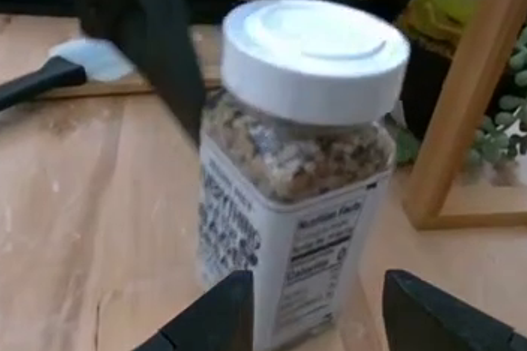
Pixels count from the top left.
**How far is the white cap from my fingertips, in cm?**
5 centimeters

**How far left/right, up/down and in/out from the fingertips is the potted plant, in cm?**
7 centimeters to the right, 6 centimeters up, 16 centimeters forward

